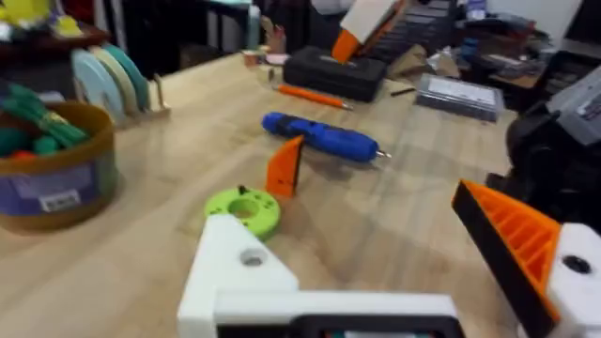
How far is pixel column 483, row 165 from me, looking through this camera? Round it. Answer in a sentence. In this image, the depth of pixel column 483, row 165 is roughly 0.61 m.
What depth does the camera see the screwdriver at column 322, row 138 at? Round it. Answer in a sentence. Measured from the camera, the screwdriver at column 322, row 138 is 0.56 m away.
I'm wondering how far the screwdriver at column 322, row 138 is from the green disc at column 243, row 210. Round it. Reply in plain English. Straight-line distance, the green disc at column 243, row 210 to the screwdriver at column 322, row 138: 0.20 m.
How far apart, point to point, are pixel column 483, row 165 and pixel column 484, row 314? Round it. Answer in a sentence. The actual distance between pixel column 483, row 165 and pixel column 484, row 314 is close to 0.33 m.
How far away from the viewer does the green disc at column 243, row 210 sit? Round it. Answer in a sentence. Seen from the camera, the green disc at column 243, row 210 lies at a depth of 0.42 m.
